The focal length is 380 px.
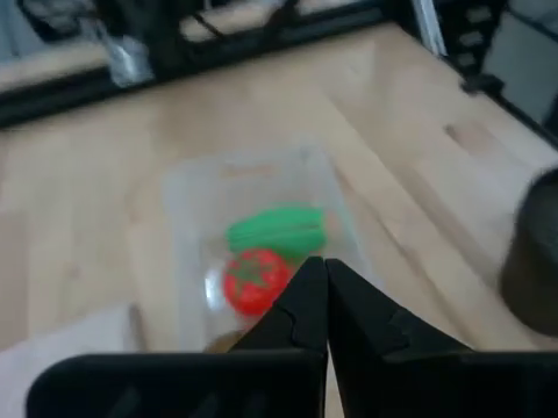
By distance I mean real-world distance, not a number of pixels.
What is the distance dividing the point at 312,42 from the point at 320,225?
37.0 cm

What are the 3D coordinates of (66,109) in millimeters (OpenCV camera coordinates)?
(-282, -132, 509)

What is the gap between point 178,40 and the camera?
0.514 meters

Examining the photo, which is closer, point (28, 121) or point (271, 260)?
point (271, 260)

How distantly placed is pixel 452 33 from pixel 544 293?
1.816 ft

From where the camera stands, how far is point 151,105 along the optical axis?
510mm

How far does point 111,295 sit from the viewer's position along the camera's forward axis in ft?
1.119

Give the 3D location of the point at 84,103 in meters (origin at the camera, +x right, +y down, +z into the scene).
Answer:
(-0.260, -0.140, 0.512)

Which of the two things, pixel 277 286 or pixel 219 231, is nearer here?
pixel 277 286

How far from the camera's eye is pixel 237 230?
322 millimetres

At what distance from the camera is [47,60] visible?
56.8cm

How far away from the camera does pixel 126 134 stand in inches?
18.73

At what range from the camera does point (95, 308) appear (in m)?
0.334

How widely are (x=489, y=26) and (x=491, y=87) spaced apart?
27.4 centimetres

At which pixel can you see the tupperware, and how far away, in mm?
[186,199], 404 mm

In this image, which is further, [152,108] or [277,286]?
[152,108]

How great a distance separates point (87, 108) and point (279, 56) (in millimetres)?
278

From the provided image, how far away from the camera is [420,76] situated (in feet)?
1.673
